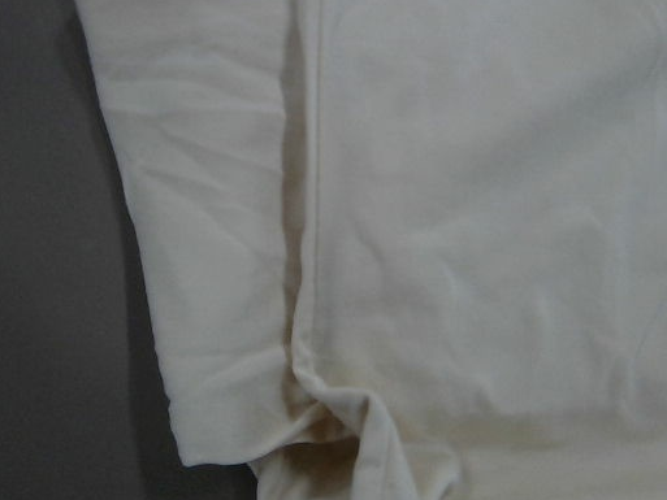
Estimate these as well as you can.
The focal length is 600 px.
Tell me the distance from the viewpoint to point (39, 466). Measure in centimeters. No need to be exact.
16cm.
Please report the distance between the lens and point (368, 46). Measure in centimeters. No need to be exact.
19cm.
I want to know how far point (424, 357) is from point (368, 46). Measure in centimeters. No need to be exact.
10cm.
What's the as-the-crow-flies distance from point (230, 240) to point (509, 14)? Measure in centimeters. No need to be exact.
12cm.
Judging from the image, how far is point (39, 466) from point (356, 246)? Measure in centimeters. No need to be exact.
11cm.
Is point (356, 246) more distant from the camera than 40cm?
No.
What's the distance from my viewpoint to point (330, 195)? Measure in centimeters. No need to be exact.
18cm.
Find the depth of point (424, 357). Measure in centimeters. No need to be exact.
18cm.
